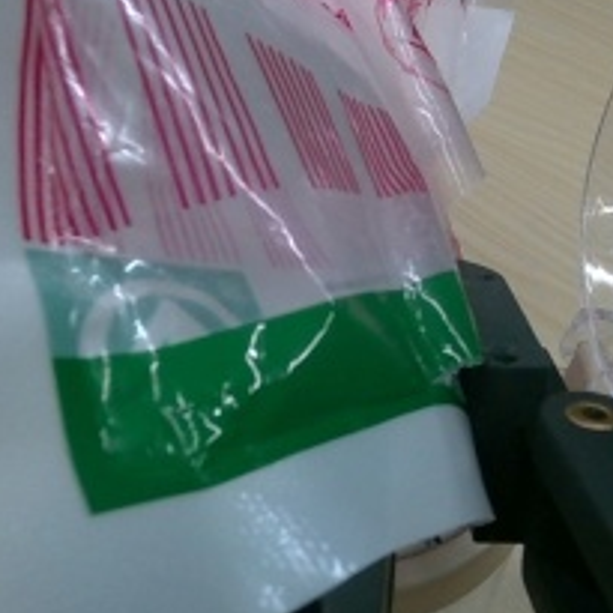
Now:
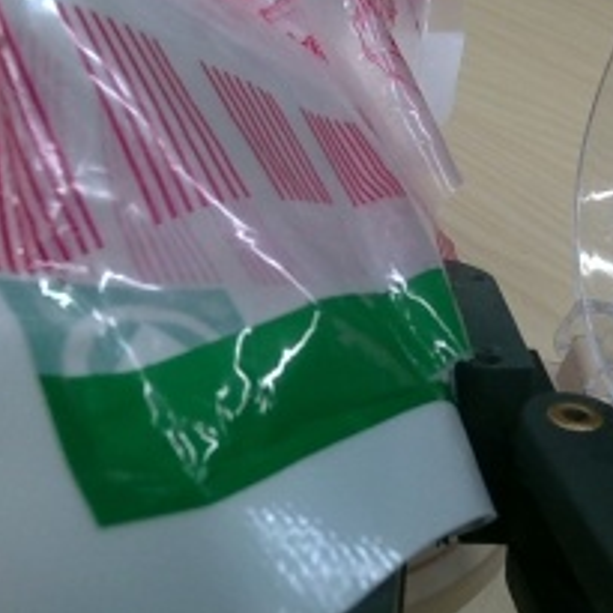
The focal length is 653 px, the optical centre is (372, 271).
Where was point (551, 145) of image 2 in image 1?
[561, 164]
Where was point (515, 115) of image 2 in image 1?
[527, 134]
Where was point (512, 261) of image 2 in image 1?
[521, 276]
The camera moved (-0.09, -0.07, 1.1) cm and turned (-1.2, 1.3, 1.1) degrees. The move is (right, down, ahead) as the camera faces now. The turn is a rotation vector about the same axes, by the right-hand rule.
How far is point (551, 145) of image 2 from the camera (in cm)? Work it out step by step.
In image 1: (561, 164)
Lens distortion: small
Corrected for the turn = (561, 164) rotated by (1.2, -1.3, -1.1) degrees = (544, 147)
Shift in x = 544 - 551 = -7 px, too small to triangulate
Depth ≈ 34.2 cm
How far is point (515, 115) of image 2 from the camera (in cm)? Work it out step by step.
In image 1: (527, 134)
Lens distortion: small
Corrected for the turn = (527, 134) rotated by (1.2, -1.3, -1.1) degrees = (509, 118)
Shift in x = 509 - 515 = -6 px, too small to triangulate
Depth ≈ 36.2 cm
